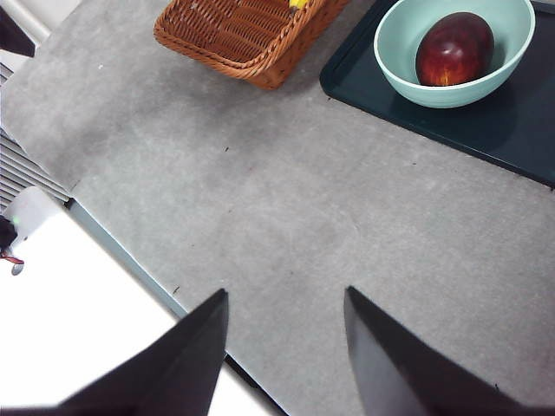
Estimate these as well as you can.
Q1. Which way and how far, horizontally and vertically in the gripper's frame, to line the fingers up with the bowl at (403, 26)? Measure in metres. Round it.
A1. The alignment correction needed for the bowl at (403, 26) in the gripper's own frame is 0.11 metres right and 0.10 metres up.

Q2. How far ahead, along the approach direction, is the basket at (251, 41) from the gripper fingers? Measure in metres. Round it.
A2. Moving straight along its axis, the tool tip reaches the level of the basket at (251, 41) after 0.41 metres.

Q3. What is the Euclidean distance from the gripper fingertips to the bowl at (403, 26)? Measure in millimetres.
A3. The distance separating the bowl at (403, 26) from the fingertips is 322 millimetres.

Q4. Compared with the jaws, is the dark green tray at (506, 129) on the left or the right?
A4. Aligning the TCP with the dark green tray at (506, 129) requires a shift to the right.

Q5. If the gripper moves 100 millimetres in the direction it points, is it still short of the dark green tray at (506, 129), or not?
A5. Yes.

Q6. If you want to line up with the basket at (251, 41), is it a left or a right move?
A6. The side of the gripper that the basket at (251, 41) is on is the left.

